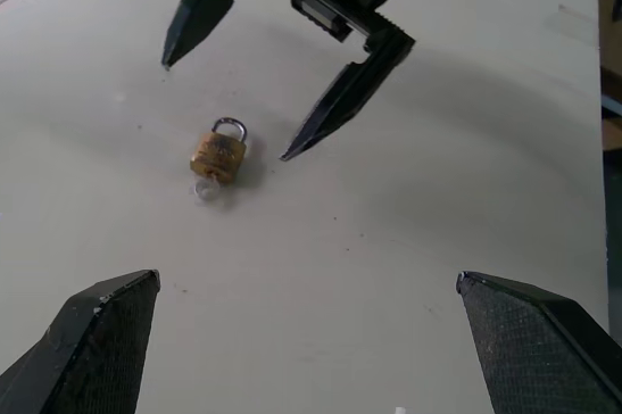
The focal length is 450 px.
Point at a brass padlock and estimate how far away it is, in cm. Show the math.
Position in the image: (217, 158)
Endpoints: (202, 140), (242, 158)
Size in pixels = √((242 - 202)² + (158 - 140)²) = 44 px
Actual size ≈ 2.2 cm
Depth = focal length × actual size / size in pixels = 450 × 2.2 / 44 = 22.5 cm
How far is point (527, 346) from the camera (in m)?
0.076
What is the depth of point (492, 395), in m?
0.088
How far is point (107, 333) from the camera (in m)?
0.072
